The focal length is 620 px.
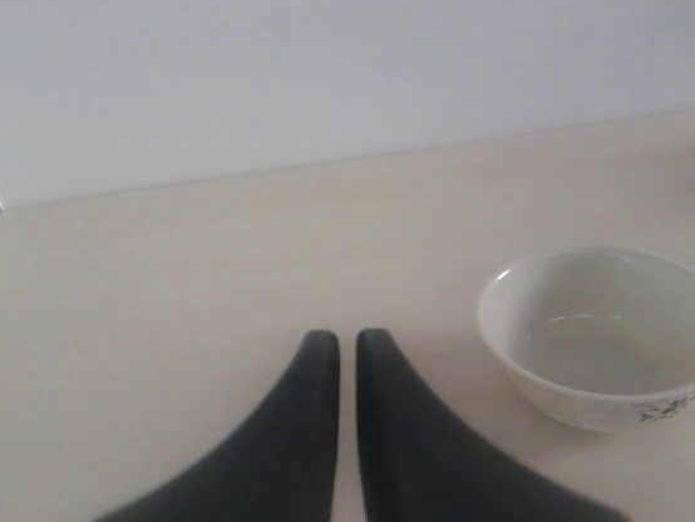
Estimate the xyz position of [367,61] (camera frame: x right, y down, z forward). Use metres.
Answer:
(0.020, -0.206, 0.634)

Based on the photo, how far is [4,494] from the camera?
0.372m

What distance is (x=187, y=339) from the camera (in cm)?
46.5

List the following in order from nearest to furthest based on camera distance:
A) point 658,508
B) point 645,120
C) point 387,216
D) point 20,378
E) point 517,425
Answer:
point 658,508
point 517,425
point 20,378
point 387,216
point 645,120

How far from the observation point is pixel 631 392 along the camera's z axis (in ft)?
1.143

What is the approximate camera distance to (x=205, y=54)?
2.068 ft

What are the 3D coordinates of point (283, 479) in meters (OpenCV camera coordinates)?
(-0.007, 0.023, 0.068)

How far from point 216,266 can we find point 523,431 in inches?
12.07

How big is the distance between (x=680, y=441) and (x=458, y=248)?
0.732 feet

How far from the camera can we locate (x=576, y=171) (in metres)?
0.587

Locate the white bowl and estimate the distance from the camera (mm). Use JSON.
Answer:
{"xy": [609, 335], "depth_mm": 377}

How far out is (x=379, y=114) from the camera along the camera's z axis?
0.668 m

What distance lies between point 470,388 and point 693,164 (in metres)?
0.346

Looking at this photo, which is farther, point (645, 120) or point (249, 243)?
point (645, 120)

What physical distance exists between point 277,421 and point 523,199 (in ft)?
1.665

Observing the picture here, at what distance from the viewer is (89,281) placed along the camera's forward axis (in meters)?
0.562

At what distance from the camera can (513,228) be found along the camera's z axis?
519 millimetres

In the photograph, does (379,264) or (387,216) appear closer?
(379,264)
